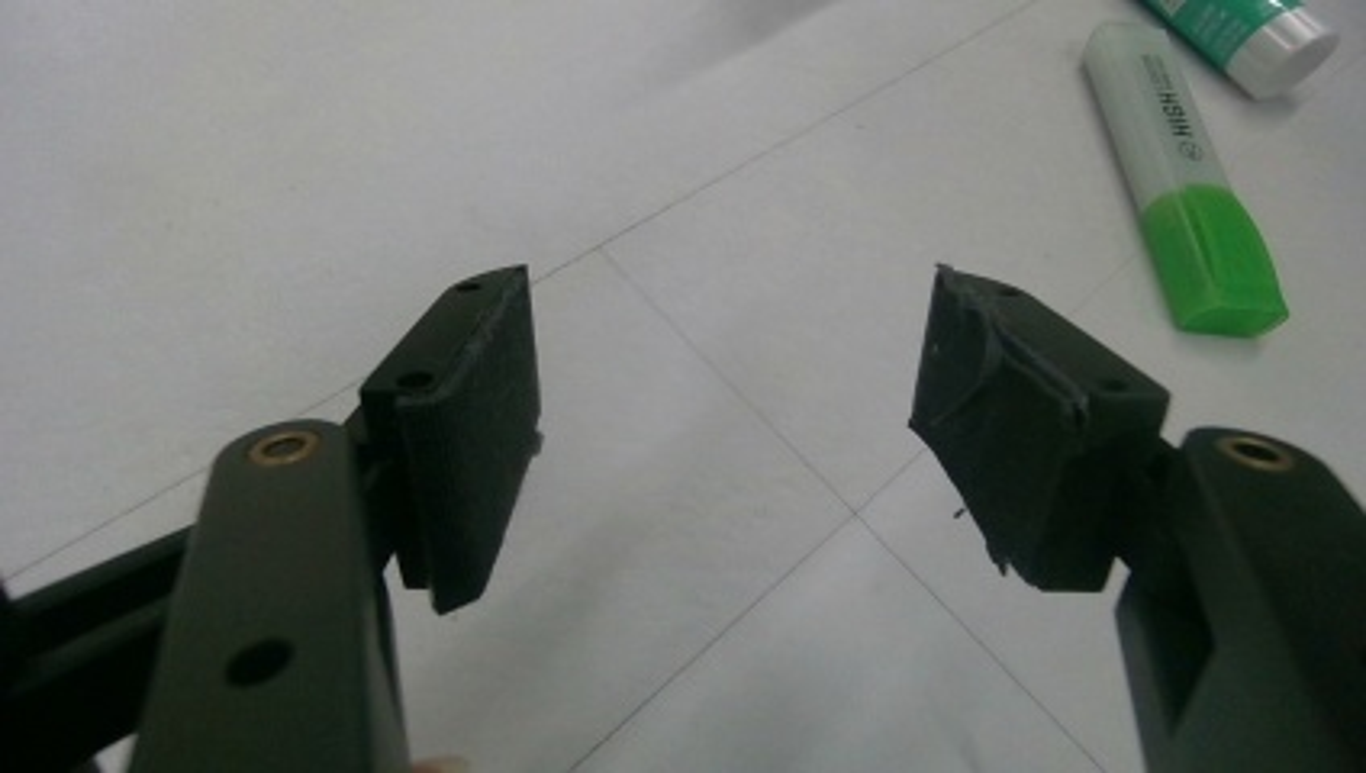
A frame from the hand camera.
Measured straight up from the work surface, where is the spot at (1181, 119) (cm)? Its height is 1.5 cm.
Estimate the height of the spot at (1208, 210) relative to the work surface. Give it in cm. It's 1.5 cm up.
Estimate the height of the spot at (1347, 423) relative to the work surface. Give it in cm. It's 0.0 cm up.
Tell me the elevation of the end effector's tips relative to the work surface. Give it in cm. The drop is 5.1 cm.
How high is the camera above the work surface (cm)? The camera is at 14.1 cm.
